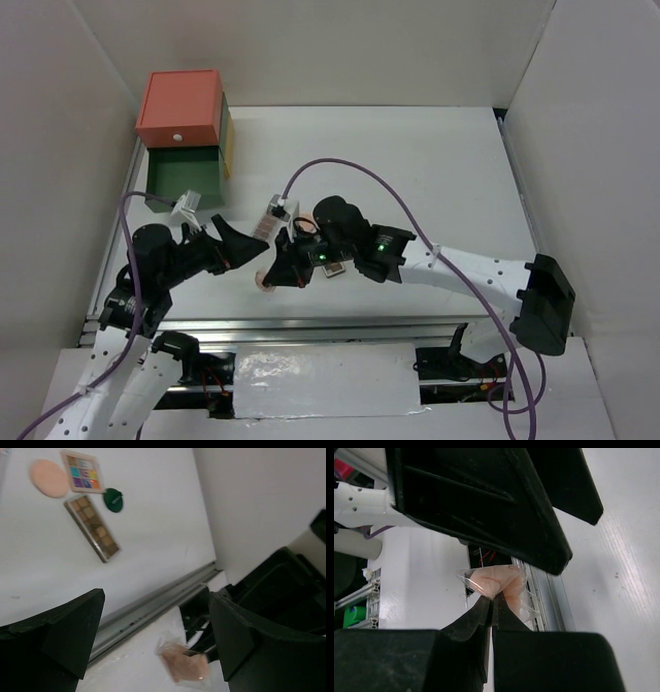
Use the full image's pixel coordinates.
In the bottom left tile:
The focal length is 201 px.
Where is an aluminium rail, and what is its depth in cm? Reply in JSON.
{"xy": [148, 610], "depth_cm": 48.8}
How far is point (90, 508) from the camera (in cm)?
37.4
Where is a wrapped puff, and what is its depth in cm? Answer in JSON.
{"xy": [183, 665], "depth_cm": 16.4}
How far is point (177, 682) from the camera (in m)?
0.170
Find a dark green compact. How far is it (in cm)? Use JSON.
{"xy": [113, 500], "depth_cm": 42.0}
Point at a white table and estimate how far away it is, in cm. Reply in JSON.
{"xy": [152, 524], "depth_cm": 53.1}
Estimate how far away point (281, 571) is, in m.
0.148
